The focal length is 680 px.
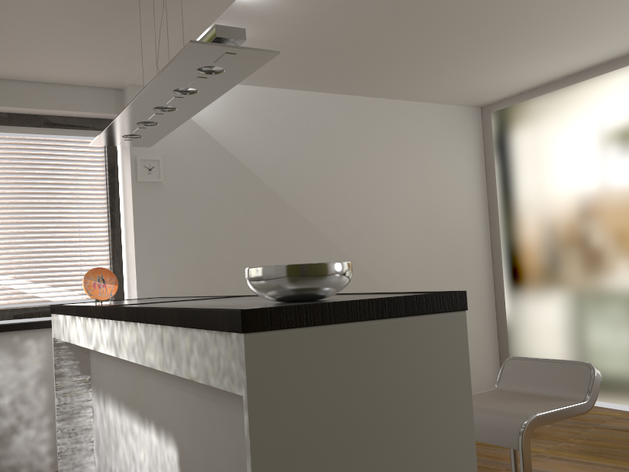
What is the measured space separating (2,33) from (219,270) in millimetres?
2177

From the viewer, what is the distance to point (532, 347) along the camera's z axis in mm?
6054

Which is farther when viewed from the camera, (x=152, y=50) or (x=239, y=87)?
(x=239, y=87)

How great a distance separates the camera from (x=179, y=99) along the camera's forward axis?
289 cm

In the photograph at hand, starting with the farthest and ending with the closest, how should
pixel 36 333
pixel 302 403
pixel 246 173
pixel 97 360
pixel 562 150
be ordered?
pixel 562 150 > pixel 246 173 > pixel 36 333 > pixel 97 360 > pixel 302 403

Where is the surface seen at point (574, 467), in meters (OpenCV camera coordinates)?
(1.52, 1.35, 3.90)

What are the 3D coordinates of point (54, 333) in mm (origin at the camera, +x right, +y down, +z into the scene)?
(-1521, 570, 3991)

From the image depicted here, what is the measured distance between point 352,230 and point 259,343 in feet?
14.0

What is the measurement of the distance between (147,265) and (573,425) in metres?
3.31

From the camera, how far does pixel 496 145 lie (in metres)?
6.40

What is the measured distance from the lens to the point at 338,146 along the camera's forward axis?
5.77 m

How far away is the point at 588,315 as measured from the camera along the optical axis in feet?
18.1

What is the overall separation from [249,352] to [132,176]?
365cm

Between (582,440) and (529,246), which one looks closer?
(582,440)

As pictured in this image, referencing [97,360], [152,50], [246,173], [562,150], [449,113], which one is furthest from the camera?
[449,113]

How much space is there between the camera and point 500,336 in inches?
253

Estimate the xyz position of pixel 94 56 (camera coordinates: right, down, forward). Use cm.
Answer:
(-138, -113, 429)

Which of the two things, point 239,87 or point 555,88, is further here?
point 555,88

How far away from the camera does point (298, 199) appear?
218 inches

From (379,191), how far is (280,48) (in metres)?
1.79

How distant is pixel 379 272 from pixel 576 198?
5.78 feet

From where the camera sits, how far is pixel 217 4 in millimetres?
3611

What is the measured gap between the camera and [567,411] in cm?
211
